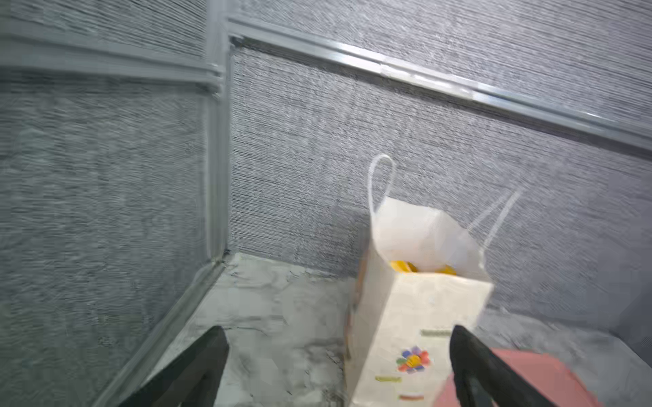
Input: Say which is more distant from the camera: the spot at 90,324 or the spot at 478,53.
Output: the spot at 478,53
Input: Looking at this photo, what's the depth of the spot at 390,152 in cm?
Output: around 53.0 cm
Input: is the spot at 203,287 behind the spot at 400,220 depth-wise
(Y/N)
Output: Y
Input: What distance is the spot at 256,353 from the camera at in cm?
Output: around 39.6 cm
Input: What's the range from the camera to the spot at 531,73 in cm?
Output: around 45.2 cm
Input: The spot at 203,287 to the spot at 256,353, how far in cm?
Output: around 21.2 cm
